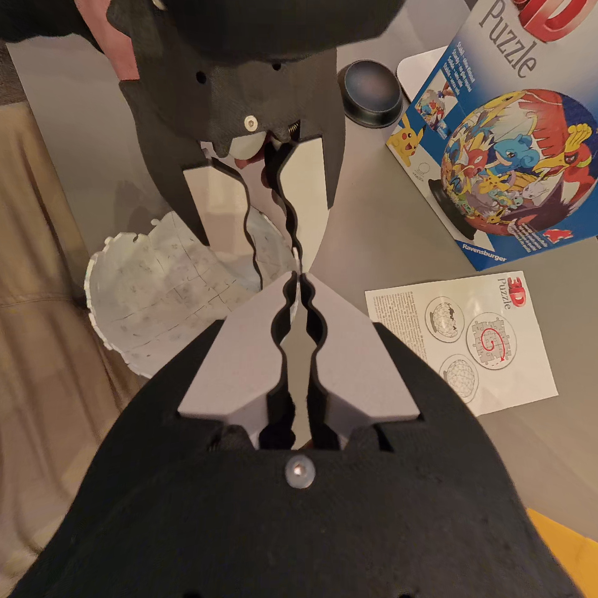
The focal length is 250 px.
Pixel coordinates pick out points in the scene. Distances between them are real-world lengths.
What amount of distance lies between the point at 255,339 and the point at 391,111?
13.59 inches

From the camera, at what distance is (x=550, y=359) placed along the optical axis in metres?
0.29

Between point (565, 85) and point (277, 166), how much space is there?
0.20m

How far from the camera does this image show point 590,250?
332 millimetres

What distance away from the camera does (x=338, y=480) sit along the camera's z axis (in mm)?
48

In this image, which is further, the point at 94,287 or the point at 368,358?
the point at 94,287

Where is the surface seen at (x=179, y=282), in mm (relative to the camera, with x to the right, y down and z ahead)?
(-105, -15, 221)

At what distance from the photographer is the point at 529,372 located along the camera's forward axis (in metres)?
0.29

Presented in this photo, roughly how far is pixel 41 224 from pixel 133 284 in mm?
160

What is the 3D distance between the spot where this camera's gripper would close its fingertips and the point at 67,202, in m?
0.27

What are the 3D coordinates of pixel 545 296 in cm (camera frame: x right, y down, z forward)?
(30.3, -0.4, 30.8)

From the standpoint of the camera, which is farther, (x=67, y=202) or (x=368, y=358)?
(x=67, y=202)

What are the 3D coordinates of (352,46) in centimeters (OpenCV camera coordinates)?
(6.9, -32.2, 32.0)

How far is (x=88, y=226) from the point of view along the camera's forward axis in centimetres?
23.3

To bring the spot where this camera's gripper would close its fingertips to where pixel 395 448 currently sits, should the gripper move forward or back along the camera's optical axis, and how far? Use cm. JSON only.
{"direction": "back", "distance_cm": 9.5}

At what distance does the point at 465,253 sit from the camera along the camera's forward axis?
0.30 meters

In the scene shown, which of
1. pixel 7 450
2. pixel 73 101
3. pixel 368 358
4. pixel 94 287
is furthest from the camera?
pixel 73 101

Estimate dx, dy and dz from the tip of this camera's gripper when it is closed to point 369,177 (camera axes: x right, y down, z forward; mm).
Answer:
(83, -128, 142)

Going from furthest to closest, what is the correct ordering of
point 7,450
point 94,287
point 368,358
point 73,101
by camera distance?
point 73,101 > point 7,450 > point 94,287 > point 368,358

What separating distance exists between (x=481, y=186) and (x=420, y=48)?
251 mm

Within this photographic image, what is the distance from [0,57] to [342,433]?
65.43 inches

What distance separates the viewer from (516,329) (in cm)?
29.4

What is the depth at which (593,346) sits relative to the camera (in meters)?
0.31

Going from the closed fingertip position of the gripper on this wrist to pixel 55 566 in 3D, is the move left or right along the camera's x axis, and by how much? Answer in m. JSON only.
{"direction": "left", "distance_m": 0.040}

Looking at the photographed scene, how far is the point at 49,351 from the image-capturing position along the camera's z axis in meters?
0.23

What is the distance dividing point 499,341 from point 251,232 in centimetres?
30.0
